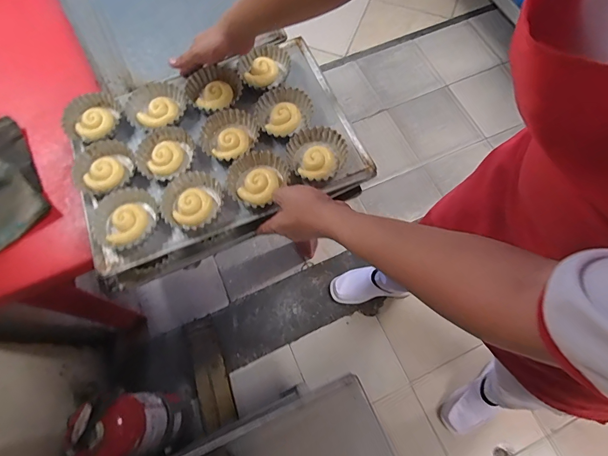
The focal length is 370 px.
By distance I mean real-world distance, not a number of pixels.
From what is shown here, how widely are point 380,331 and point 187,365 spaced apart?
0.65m

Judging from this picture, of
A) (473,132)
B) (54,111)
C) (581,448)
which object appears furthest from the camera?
(473,132)

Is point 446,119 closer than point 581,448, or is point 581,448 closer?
point 581,448

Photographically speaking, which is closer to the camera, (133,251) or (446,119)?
(133,251)

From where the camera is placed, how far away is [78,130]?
24.56 inches

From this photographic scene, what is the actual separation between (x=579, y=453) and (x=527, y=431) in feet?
0.46

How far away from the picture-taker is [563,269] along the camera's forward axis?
0.24 m

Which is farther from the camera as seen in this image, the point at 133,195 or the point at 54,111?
the point at 54,111

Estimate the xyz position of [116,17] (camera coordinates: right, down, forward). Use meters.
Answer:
(-0.417, -0.470, 0.795)

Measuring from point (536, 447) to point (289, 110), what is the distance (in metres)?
1.25

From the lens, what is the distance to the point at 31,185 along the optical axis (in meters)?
0.67

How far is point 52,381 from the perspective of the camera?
35.38 inches

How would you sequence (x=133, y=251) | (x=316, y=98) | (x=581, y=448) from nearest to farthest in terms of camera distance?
(x=133, y=251)
(x=316, y=98)
(x=581, y=448)

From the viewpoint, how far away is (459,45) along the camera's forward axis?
1702 millimetres

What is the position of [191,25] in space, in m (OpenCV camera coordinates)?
(-0.245, -0.442, 0.784)

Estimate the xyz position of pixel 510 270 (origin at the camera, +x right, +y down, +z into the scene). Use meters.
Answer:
(0.165, 0.034, 0.299)

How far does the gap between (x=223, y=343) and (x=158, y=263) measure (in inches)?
28.79

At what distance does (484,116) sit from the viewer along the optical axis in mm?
1564

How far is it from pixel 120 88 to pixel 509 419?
144.9 centimetres

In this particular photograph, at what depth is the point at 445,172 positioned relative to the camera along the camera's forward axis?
1465 mm

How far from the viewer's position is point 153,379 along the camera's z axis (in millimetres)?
1190

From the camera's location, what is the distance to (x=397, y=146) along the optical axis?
1.49 m

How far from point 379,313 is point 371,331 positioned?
6.6 cm
